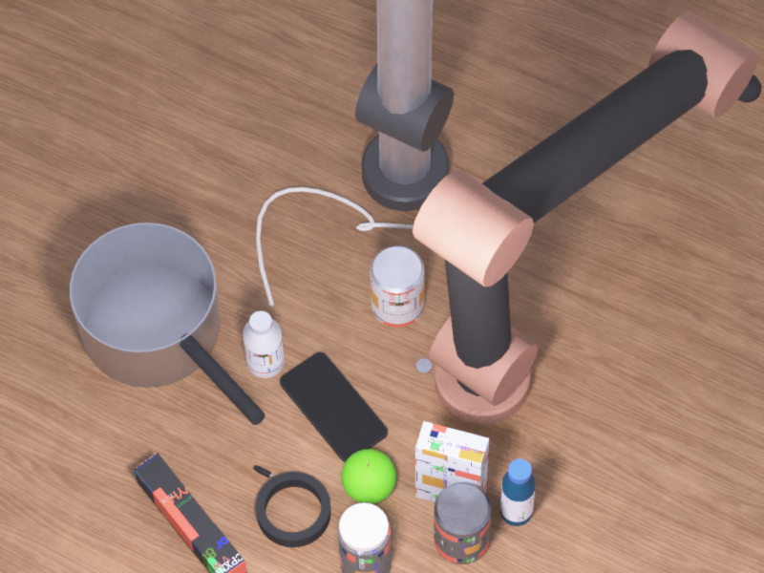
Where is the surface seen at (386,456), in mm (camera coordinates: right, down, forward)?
(6, 228, 3379)

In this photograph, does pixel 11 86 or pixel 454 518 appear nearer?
pixel 454 518

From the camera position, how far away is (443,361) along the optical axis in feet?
11.13

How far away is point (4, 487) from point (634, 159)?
1.01 m

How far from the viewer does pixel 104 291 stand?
3560mm

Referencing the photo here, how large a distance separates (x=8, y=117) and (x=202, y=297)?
16.66 inches

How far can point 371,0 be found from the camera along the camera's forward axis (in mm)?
3792

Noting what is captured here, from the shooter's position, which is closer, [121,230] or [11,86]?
[121,230]

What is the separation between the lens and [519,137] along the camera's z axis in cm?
367.5

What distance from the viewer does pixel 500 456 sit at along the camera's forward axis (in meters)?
3.44

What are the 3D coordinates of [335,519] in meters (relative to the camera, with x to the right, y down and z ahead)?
(-0.062, 0.313, 3.396)

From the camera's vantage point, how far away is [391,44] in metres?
3.30

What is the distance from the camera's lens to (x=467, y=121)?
3689 mm

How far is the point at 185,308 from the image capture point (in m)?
3.54

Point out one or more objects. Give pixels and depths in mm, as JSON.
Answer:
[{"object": "pot", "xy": [151, 309], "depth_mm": 3545}, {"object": "jar", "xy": [364, 540], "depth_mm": 3236}]

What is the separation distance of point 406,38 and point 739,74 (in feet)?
1.44

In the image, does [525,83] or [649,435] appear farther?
[525,83]

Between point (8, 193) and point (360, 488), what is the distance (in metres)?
0.71
